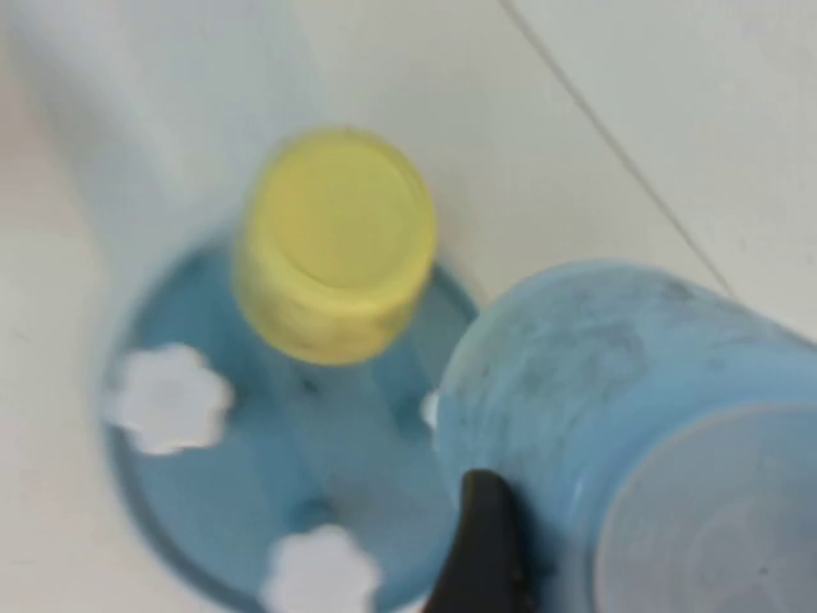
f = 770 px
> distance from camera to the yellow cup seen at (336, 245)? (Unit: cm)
24.0
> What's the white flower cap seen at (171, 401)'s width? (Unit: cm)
3.1
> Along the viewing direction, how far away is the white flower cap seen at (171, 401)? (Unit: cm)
23.1
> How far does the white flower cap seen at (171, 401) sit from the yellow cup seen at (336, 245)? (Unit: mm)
68
